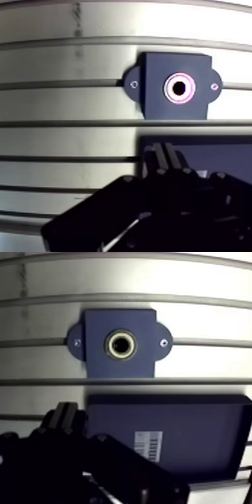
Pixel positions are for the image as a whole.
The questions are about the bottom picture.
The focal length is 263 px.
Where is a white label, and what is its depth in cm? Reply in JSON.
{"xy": [150, 444], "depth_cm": 34.1}
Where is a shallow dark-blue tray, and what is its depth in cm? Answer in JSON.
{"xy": [196, 422], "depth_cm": 33.1}
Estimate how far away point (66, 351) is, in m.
0.301
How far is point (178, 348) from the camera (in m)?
0.301
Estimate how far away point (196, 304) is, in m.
0.284
